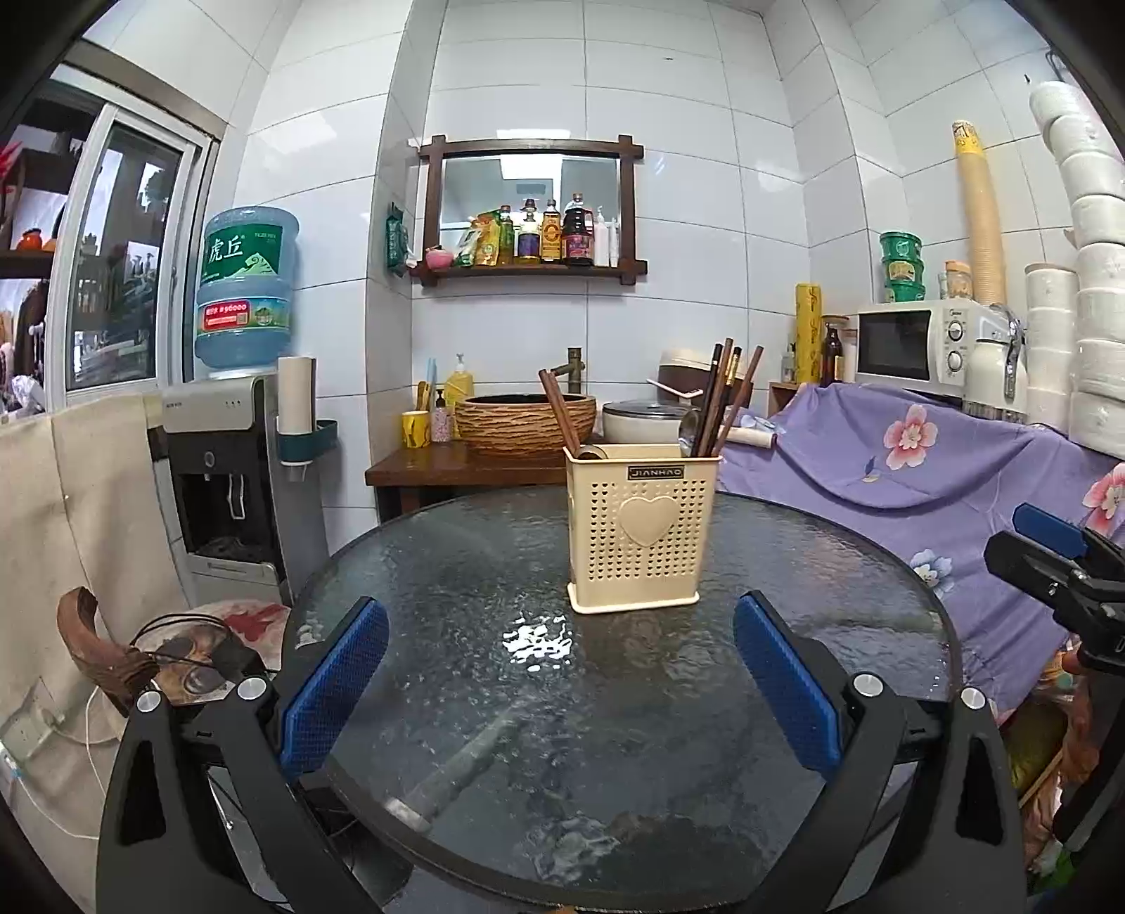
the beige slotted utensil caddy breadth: 0.14 m
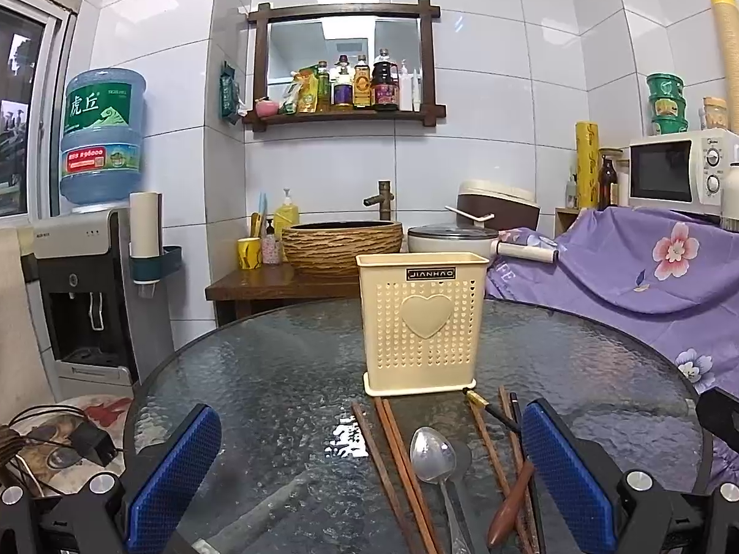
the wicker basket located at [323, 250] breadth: 0.15 m
